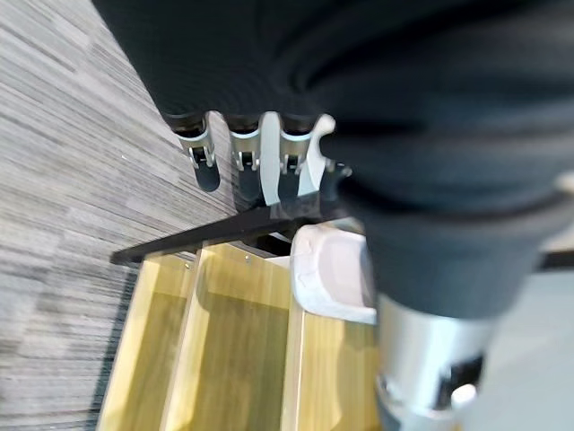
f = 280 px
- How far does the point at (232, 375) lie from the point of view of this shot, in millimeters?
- 383 mm
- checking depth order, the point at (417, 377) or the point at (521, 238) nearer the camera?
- the point at (521, 238)
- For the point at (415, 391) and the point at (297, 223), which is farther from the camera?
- the point at (297, 223)
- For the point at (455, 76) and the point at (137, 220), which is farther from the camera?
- the point at (137, 220)
